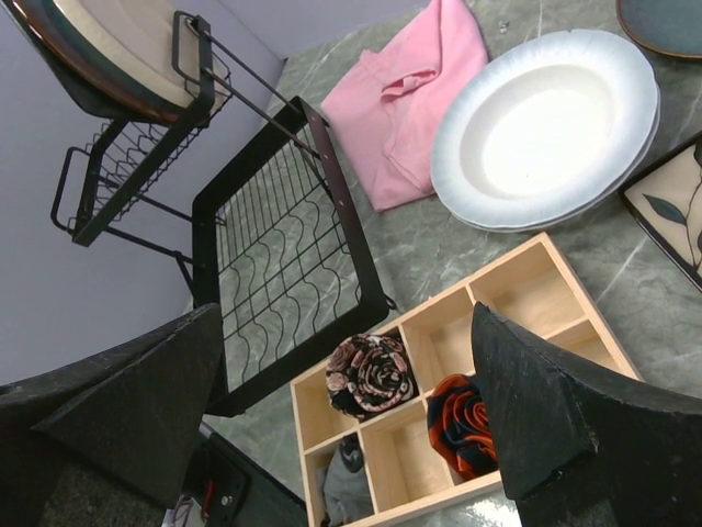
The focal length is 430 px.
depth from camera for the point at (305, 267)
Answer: 58.5 cm.
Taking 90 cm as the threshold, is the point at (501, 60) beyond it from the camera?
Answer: Nope.
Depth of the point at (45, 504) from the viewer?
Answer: 7.0 cm.
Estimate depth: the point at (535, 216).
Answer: 37.0 cm.
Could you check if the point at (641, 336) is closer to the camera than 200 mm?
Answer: Nope.
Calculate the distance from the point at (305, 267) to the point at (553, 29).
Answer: 41.5 cm.
